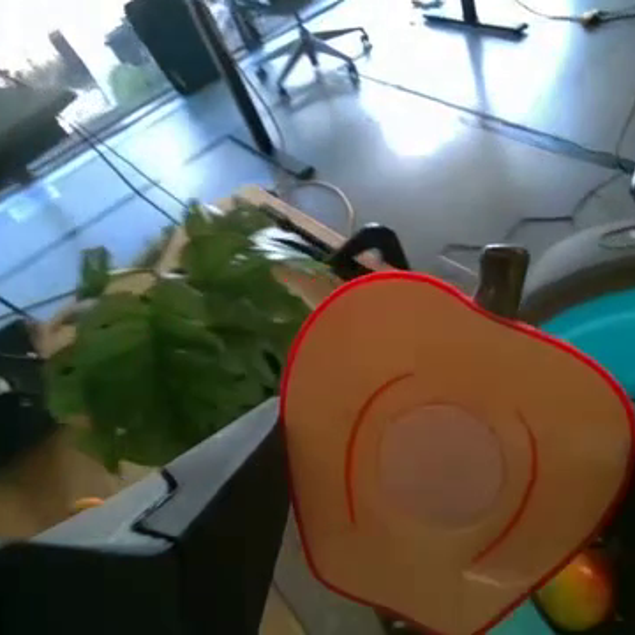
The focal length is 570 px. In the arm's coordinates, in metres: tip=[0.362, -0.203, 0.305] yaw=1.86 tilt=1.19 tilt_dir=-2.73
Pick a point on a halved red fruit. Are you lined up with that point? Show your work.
Halved red fruit: at (450, 440)
Where the gripper would land if lowered straight down: (452, 414)
Error right in the image ≈ 0.002 m
Error up in the image ≈ -0.016 m
Image right, in the arm's axes = (cos(yaw), sin(yaw)) = (cos(1.86), sin(1.86)) = (-0.285, 0.958)
Image up, in the arm's axes = (-sin(yaw), cos(yaw)) = (-0.958, -0.285)
Move = error right × image right + error up × image up = 0.002 × (-0.285, 0.958) + (-0.016) × (-0.958, -0.285) = (0.015, 0.006) m
Target = tip + move = (0.362, -0.203) + (0.015, 0.006) = (0.377, -0.197) m
Distance to move = √(0.015² + 0.006²) = 0.016 m
Lined up (within 0.02 m)? 0.016 < 0.02, so yes
